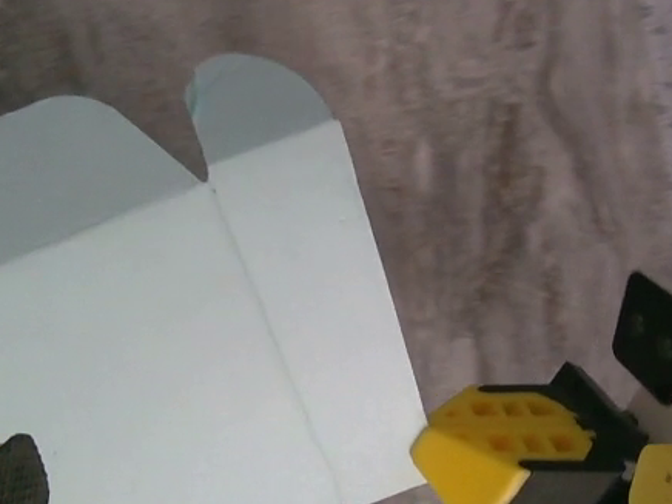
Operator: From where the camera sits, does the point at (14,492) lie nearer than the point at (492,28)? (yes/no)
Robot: yes
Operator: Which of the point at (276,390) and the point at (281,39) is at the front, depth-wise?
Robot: The point at (276,390) is closer.
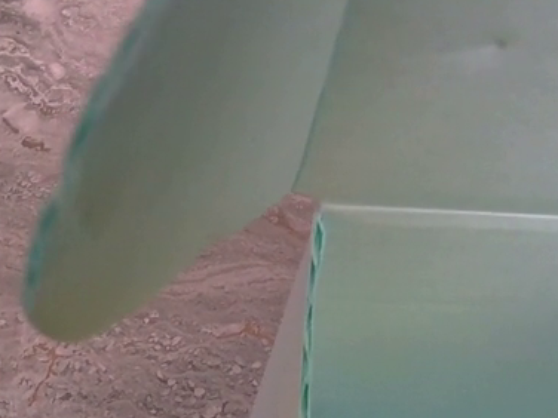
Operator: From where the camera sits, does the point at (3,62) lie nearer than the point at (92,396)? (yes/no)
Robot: no
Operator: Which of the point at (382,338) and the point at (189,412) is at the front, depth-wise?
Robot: The point at (382,338) is closer.
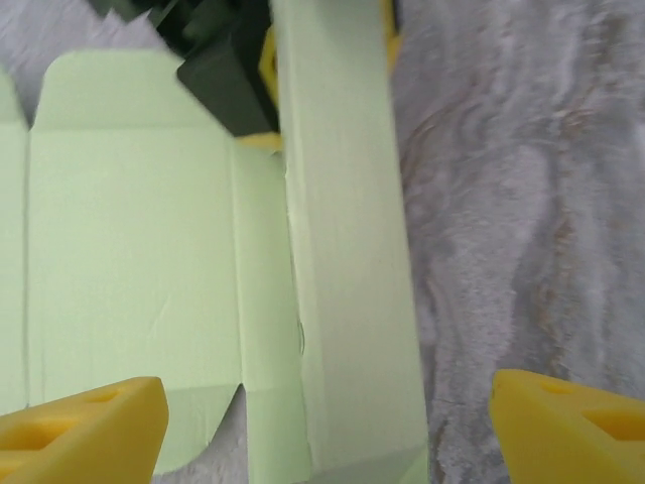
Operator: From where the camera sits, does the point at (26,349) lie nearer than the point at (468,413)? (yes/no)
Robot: yes
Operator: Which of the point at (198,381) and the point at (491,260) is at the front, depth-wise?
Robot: The point at (198,381) is closer.
